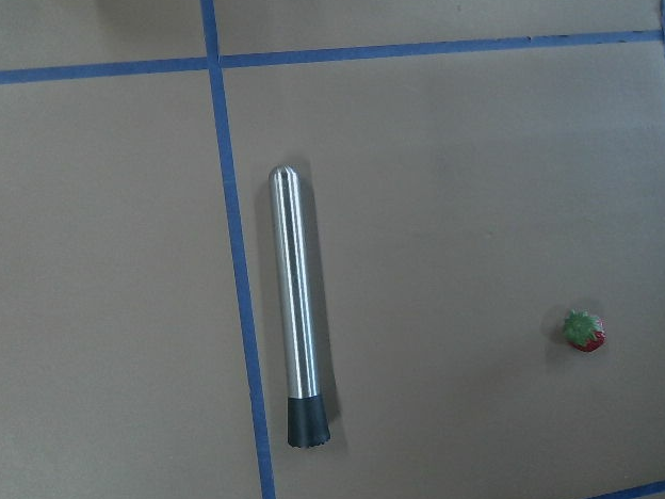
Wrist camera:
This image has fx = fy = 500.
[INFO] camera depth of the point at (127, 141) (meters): 0.372
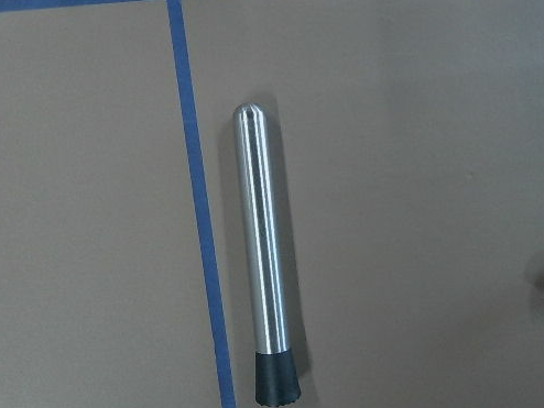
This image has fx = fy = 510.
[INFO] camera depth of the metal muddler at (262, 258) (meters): 0.359
